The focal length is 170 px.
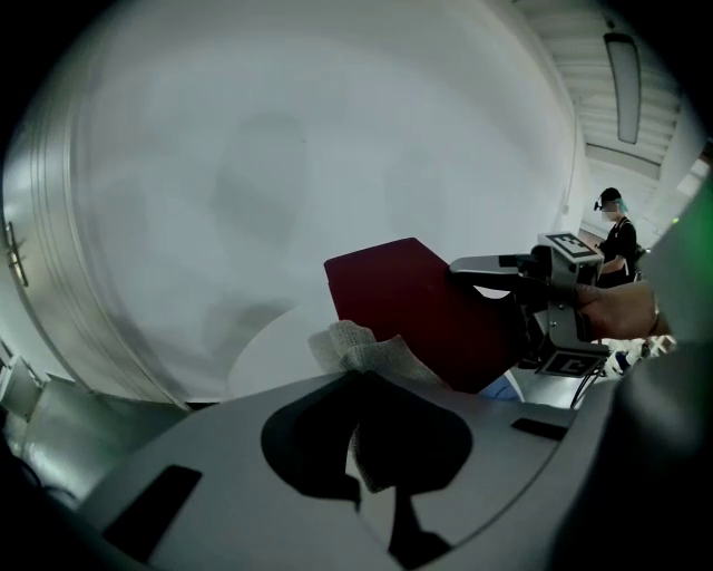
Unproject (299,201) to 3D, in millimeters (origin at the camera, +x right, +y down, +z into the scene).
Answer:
(-131, -191, 347)

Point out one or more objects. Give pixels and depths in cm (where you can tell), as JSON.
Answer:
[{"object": "person", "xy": [614, 229]}, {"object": "white cloth", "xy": [362, 350], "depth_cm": 11.3}]

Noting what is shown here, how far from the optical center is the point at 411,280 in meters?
0.194

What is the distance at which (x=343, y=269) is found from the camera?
21.8 cm

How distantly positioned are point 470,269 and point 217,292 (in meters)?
0.535

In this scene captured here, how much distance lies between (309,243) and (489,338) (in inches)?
15.59

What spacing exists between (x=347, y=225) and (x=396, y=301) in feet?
0.978

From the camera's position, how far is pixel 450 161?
0.400 metres

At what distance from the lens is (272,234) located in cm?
36.1

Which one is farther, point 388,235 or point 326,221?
point 388,235

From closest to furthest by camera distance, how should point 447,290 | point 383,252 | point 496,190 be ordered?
point 447,290 < point 383,252 < point 496,190

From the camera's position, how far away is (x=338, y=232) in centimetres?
41.3

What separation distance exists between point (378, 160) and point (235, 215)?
357mm

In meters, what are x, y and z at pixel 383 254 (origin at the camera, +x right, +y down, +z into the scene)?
(0.037, -0.043, 0.230)

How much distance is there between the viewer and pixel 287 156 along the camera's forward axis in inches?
11.49

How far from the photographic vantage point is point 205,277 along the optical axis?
34.2cm

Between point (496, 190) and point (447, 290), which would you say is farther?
point (496, 190)

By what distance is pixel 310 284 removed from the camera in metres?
0.456
